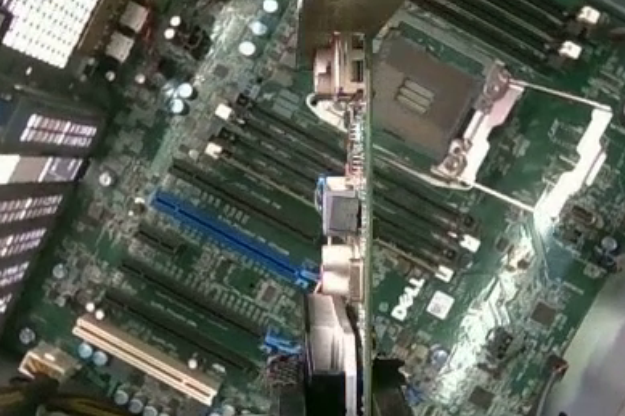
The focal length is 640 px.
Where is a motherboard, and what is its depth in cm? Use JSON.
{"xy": [529, 132], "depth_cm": 34.8}
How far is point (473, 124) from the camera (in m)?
0.342
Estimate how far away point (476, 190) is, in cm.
35.0
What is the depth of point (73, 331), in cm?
34.3
